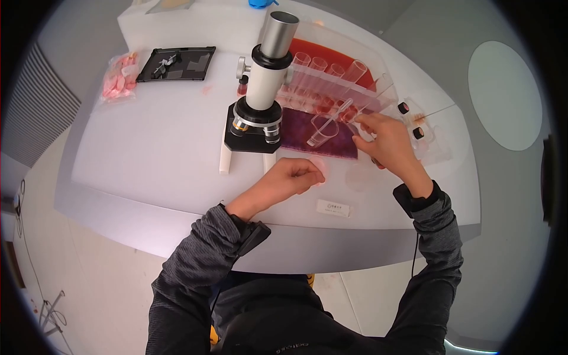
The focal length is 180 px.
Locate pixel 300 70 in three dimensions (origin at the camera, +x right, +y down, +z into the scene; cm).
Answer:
(4.3, -21.1, 30.3)

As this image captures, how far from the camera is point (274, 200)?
0.271 m

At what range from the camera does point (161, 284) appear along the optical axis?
20.4 centimetres

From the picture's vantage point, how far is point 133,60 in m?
0.306

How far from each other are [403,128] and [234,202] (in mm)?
309

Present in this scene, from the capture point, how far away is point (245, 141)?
0.263 meters

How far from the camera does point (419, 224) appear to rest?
0.246 metres

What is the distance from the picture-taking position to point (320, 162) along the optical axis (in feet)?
1.315

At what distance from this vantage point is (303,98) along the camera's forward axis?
394 mm

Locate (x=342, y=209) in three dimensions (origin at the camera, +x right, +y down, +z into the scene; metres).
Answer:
(0.140, 0.065, 0.378)

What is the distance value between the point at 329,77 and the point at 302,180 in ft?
0.725

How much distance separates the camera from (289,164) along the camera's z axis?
0.932ft

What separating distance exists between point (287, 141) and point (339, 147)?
0.131m

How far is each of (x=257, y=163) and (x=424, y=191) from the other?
31.8 centimetres

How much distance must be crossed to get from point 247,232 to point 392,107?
45.8 cm

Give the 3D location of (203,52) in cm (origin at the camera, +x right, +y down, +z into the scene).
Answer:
(-20.3, -35.0, 37.7)

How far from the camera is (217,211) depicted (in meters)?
0.265
